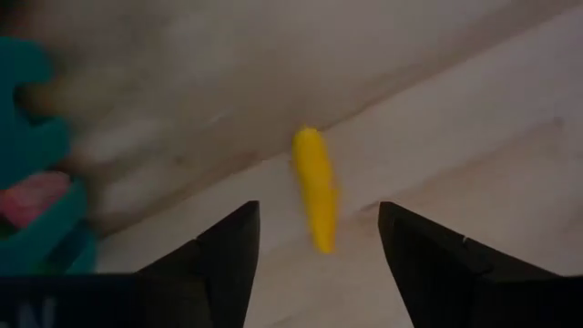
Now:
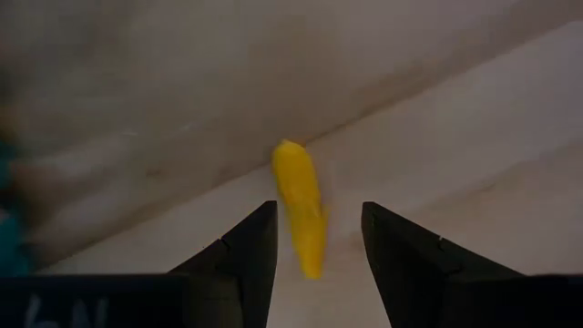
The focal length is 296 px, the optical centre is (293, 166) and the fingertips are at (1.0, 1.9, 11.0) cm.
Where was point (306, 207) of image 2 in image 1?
[321, 187]
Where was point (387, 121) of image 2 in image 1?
[392, 108]
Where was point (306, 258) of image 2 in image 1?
[320, 234]
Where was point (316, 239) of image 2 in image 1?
[329, 217]
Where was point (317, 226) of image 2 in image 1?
[330, 205]
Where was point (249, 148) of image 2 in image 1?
[272, 134]
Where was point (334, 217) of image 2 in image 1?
[346, 195]
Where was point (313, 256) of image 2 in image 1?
[326, 232]
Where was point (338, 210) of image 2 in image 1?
[349, 189]
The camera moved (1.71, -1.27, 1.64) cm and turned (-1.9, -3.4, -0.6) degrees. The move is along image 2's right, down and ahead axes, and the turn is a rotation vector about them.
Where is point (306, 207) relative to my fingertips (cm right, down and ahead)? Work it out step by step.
In image 1: (321, 187)
Lens distortion: small
With the camera's turn undone = (321, 187) rotated by (1.9, 3.4, 0.6) degrees = (339, 178)
Disparity in x = 339 - 306 = 33 px
Pixels from centre = 339 - 293 = 46 px
Depth = (focal length * move right - pixels from centre * move ahead) / disparity = (296 * 1.71 - 46 * 1.64) / 33 = (506.16 - 75.44) / 33 = 430.72 / 33 = 13.1 cm
Right of the camera = (x - centre x) * depth / focal length = (306 - 293) * 13.1 / 296 = 0.6 cm
Down from the camera = (y - centre y) * depth / focal length = (207 - 166) * 13.1 / 296 = 1.8 cm
From the fingertips = (right, down, depth) - fingertips = (0.6, 1.8, 13.1) - (1.0, 1.9, 11.0) = (-0.4, -0.1, 2.1) cm
Between the fingers? no
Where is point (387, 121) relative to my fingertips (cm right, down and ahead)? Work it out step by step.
In image 1: (392, 108)
Lens distortion: small
With the camera's turn undone = (392, 108) rotated by (1.9, 3.4, 0.6) degrees = (413, 97)
Disparity in x = 413 - 387 = 26 px
Pixels from centre = 413 - 293 = 120 px
Depth = (focal length * move right - pixels from centre * move ahead) / disparity = (296 * 1.71 - 120 * 1.64) / 26 = (506.16 - 196.8) / 26 = 309.36 / 26 = 11.9 cm
Right of the camera = (x - centre x) * depth / focal length = (387 - 293) * 11.9 / 296 = 3.8 cm
Down from the camera = (y - centre y) * depth / focal length = (121 - 166) * 11.9 / 296 = -1.8 cm
From the fingertips = (right, down, depth) - fingertips = (3.8, -1.8, 11.9) - (1.0, 1.9, 11.0) = (2.8, -3.7, 0.9) cm
Between the fingers? no
